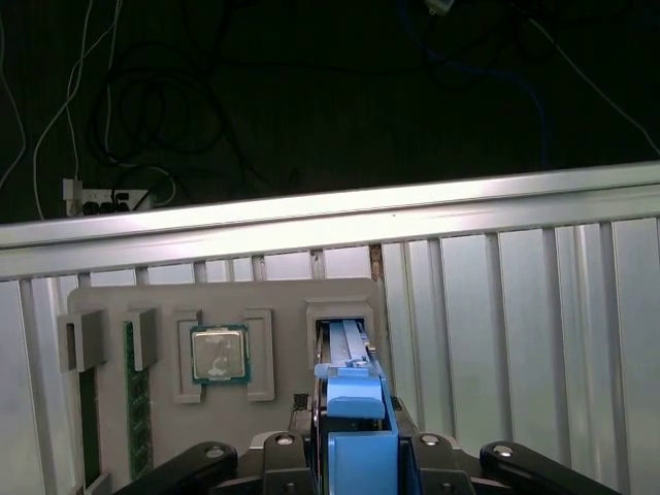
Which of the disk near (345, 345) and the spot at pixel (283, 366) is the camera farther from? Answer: The spot at pixel (283, 366).
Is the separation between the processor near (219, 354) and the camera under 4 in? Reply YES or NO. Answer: NO.
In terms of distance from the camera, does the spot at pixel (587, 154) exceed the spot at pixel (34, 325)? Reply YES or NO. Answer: YES.
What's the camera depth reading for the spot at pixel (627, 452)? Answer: 11.2 in.
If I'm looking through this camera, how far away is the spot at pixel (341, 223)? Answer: 10.9 in.
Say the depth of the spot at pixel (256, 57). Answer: 43.1 in.
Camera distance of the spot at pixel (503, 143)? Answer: 44.0 in.
